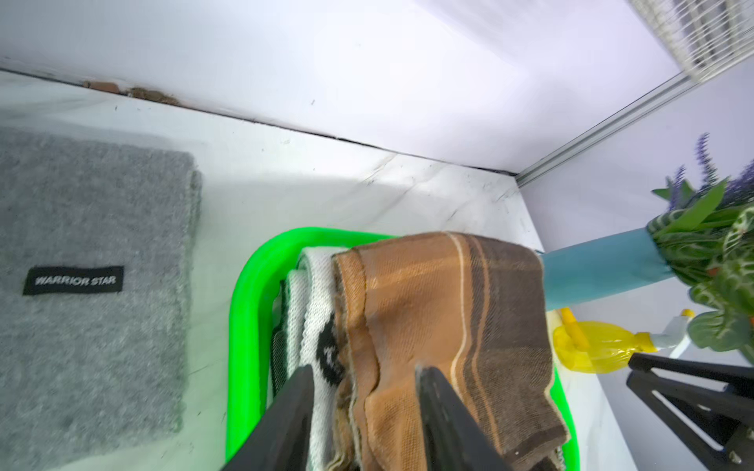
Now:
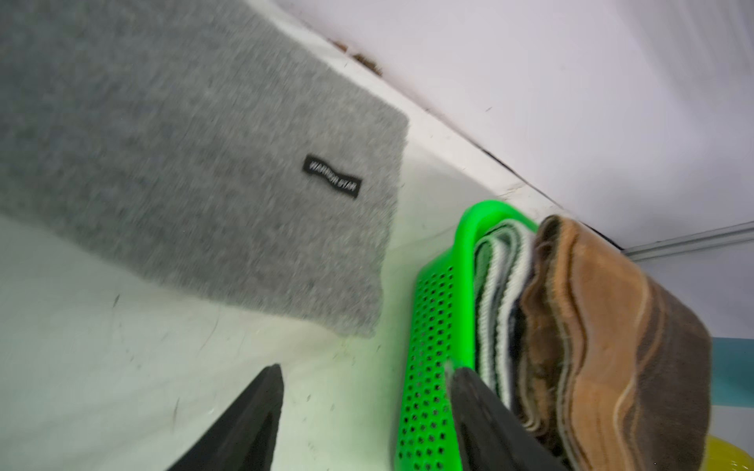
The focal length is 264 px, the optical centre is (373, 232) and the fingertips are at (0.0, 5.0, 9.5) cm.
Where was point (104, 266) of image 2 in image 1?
out of view
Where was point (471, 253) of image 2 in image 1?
[253, 311]
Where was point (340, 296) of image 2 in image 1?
[120, 412]
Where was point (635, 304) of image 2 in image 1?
[454, 282]
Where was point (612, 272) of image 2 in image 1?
[415, 275]
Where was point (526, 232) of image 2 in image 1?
[317, 263]
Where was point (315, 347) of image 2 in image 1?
[133, 459]
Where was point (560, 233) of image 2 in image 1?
[341, 268]
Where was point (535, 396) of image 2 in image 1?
[339, 427]
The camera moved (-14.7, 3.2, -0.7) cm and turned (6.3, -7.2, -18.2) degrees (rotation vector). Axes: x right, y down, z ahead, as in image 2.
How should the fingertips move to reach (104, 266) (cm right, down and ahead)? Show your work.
Same point in image 1: out of view, so can't triangulate
Depth ≈ 15.7 cm
Right of the camera = (x − centre x) × depth ÷ focal length = (104 − 373) × 15.7 ÷ 264 = -16.0 cm
Down from the camera = (y − centre y) × depth ÷ focal length = (266 − 232) × 15.7 ÷ 264 = 2.0 cm
From the fingertips = (right, down, depth) − fingertips = (-16.0, 2.0, 15.7) − (0.0, 5.0, 9.5) = (-16.0, -3.0, 6.2) cm
Between the fingers? no
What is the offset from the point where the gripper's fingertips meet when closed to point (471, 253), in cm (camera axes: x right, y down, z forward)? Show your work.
Same point in image 1: (253, 311)
Lens distortion: small
Without the rotation = (253, 311) rotated by (-6.3, 7.2, 18.2) degrees = (265, 302)
Parallax in x = 265 − 471 = -206 px
Pixels from centre = 265 − 373 = -108 px
Depth = (focal length × move right − pixels from centre × move ahead) ÷ parallax = (264 × (-14.7) − (-108) × (-0.7)) ÷ (-206) = (-3880.8 − 75.6) ÷ (-206) = -3956.4 ÷ (-206) = 19.2 cm
Right of the camera = (x − centre x) × depth ÷ focal length = (471 − 373) × 19.2 ÷ 264 = 7.1 cm
Down from the camera = (y − centre y) × depth ÷ focal length = (253 − 232) × 19.2 ÷ 264 = 1.5 cm
From the fingertips = (right, down, depth) − fingertips = (7.1, 1.5, 19.2) − (0.0, 5.0, 9.5) = (7.1, -3.5, 9.7) cm
Between the fingers? no
